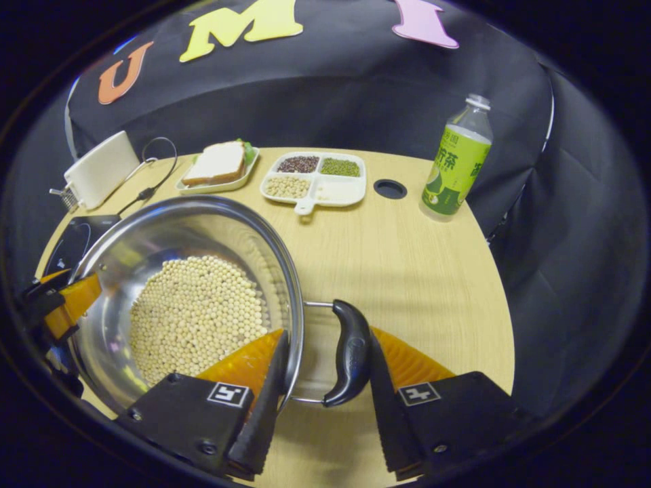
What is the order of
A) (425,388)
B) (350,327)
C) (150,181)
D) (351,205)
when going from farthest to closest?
(150,181), (351,205), (350,327), (425,388)

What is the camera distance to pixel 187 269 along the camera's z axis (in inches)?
8.27

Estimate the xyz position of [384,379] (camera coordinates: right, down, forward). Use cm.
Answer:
(2.7, 7.0, 7.9)

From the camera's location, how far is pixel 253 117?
1.527 ft

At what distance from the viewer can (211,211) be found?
0.184m

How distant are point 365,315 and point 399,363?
0.377 ft

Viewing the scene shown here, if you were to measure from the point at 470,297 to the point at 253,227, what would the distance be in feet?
0.825

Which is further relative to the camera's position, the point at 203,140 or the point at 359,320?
the point at 203,140

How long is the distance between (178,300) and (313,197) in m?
0.235

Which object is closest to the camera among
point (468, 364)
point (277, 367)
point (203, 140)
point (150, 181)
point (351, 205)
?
point (277, 367)

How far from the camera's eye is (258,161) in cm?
40.5

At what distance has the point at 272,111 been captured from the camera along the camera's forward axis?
45.4cm

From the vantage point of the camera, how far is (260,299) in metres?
0.186

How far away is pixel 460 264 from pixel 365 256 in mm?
129

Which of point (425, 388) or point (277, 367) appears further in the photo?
point (277, 367)

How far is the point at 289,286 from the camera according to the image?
12.9cm

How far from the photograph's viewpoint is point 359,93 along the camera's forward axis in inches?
16.06

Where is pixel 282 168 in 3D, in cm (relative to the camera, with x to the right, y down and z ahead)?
(-7.6, -15.3, 36.3)

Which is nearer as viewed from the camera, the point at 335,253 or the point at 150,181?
the point at 335,253

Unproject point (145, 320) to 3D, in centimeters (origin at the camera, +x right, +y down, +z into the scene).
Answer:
(-20.2, 9.6, 16.7)

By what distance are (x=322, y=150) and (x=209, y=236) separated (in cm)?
33.8

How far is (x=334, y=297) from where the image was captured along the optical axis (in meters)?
0.218

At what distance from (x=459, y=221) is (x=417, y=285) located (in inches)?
6.26
